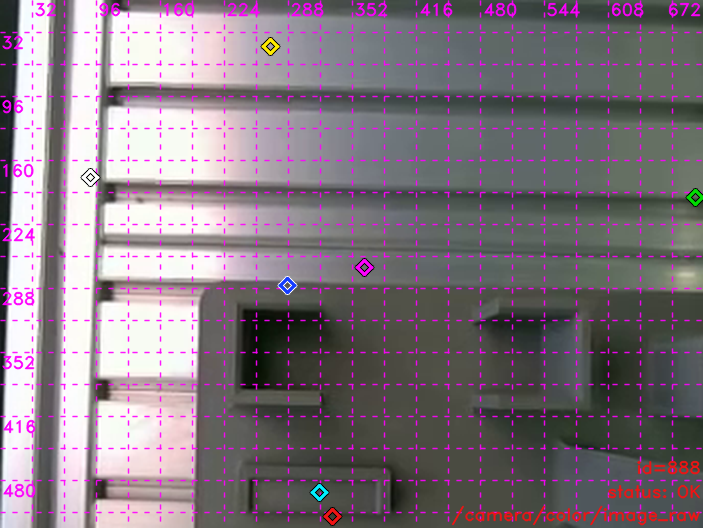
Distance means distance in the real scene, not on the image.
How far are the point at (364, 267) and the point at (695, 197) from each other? 0.138 metres.
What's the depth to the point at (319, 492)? 0.301 metres.
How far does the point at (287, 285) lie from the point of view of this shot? 0.326 metres.
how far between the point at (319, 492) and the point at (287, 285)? 0.083 metres.
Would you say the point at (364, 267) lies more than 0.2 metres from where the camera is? Yes.
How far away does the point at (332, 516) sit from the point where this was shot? 0.309 metres.
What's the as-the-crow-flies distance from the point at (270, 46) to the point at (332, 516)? 0.192 metres.
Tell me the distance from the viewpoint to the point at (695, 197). 0.348 metres.
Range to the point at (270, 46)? 0.343 metres.
